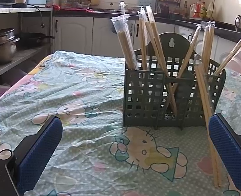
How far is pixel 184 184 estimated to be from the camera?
0.203 meters

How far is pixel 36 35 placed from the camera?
58.92 inches

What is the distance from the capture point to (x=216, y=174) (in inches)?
7.96

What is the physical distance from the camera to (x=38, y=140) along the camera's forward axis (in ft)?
0.283

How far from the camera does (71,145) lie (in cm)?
25.7

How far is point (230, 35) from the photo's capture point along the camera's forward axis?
75.0 centimetres

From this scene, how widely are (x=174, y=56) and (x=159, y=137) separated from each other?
156 millimetres

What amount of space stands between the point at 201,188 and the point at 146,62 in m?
0.237

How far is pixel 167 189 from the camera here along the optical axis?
19.7 centimetres

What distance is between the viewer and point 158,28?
1.656 metres

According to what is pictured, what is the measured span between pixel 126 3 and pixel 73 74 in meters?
1.866

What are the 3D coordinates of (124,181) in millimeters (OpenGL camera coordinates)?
(4, -105, -210)

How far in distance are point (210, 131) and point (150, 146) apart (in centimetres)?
17.4

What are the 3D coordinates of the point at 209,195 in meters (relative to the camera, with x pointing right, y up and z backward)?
(0.107, -0.128, -0.181)

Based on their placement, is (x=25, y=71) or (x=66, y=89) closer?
(x=66, y=89)

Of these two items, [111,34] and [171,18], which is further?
[171,18]

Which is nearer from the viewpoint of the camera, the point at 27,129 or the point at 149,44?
the point at 27,129
